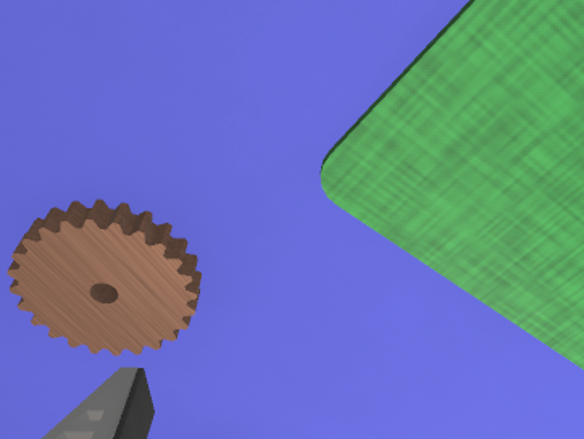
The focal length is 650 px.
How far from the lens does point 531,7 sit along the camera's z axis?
14.6 centimetres

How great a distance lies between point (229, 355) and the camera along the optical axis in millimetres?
224

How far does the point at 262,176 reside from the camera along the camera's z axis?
0.593 ft

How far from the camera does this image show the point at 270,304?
0.209 metres

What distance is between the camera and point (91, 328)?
204mm

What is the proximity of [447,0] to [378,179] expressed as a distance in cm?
5.0

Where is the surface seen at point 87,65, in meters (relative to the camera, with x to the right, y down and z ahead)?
(-0.049, -0.038, 0.164)

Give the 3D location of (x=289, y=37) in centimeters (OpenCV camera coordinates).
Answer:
(0.0, -4.4, 15.7)

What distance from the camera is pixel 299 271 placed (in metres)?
0.200

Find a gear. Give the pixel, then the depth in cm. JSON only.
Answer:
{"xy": [108, 255], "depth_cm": 18.7}

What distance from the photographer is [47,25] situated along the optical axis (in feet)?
0.519

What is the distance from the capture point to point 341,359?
223 mm
